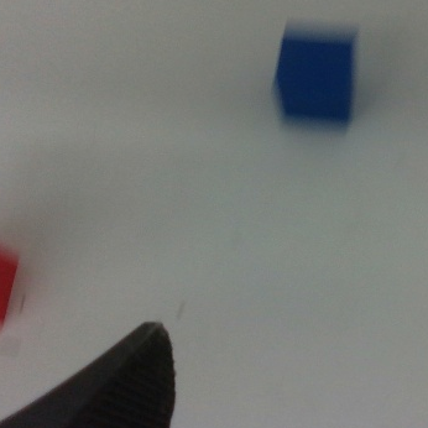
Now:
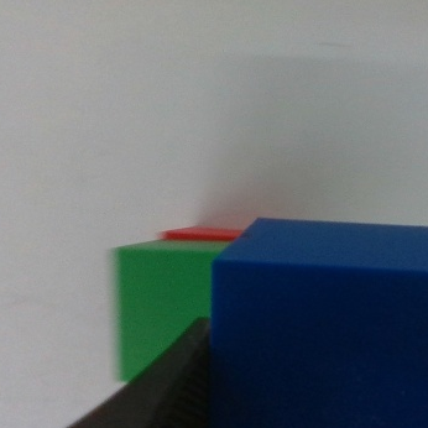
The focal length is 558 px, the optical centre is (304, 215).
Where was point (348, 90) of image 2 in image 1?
[99, 163]
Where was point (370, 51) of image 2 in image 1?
[119, 138]
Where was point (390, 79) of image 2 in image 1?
[129, 157]
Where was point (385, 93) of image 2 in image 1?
[124, 165]
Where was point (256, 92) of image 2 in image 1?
[33, 162]
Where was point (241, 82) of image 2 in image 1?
[24, 156]
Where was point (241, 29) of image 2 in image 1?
[33, 122]
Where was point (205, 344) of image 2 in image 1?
on the gripper
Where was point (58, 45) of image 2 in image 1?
out of view
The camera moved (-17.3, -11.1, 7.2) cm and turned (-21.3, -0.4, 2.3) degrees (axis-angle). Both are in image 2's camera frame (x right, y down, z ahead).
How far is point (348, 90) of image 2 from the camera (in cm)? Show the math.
Match in image 1: (99, 163)
Lens distortion: small
With the camera's turn undone = (99, 163) rotated by (21.3, 0.4, -2.3) degrees = (75, -54)
Shift in x = 75 − 348 = -273 px
Pixels from centre = 75 − 304 = -229 px
Depth = (focal length × move right − pixels from centre × move ahead) ÷ shift = (558 × (-17.3) − (-229) × 7.2) ÷ (-273) = (-9653.4 − (-1648.8)) ÷ (-273) = -8004.6 ÷ (-273) = 29.3 cm
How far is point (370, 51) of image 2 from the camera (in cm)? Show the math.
Match in image 1: (119, 138)
Lens distortion: small
With the camera's turn undone = (119, 138) rotated by (21.3, 0.4, -2.3) degrees = (92, -87)
Shift in x = 92 − 370 = -278 px
Pixels from centre = 92 − 304 = -212 px
Depth = (focal length × move right − pixels from centre × move ahead) ÷ shift = (558 × (-17.3) − (-212) × 7.2) ÷ (-278) = (-9653.4 − (-1526.4)) ÷ (-278) = -8127 ÷ (-278) = 29.2 cm
